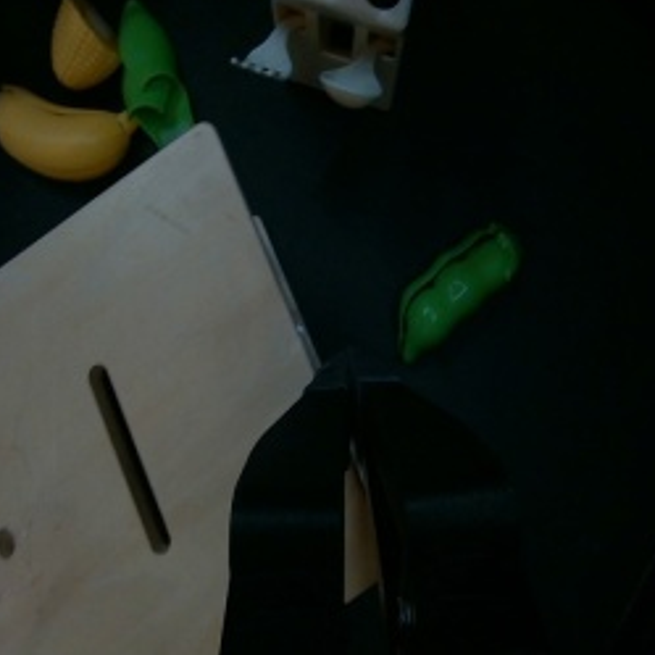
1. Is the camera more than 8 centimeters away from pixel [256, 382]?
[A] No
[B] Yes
B
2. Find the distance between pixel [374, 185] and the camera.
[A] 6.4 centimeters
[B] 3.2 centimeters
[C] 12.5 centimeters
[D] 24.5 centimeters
D
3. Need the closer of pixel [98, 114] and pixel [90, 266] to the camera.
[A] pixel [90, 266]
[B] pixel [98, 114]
A
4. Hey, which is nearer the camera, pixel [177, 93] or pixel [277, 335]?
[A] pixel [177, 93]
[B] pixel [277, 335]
B
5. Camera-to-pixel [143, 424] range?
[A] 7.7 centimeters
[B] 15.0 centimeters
B
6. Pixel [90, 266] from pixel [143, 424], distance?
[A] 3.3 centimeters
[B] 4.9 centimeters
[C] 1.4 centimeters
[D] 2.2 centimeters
B
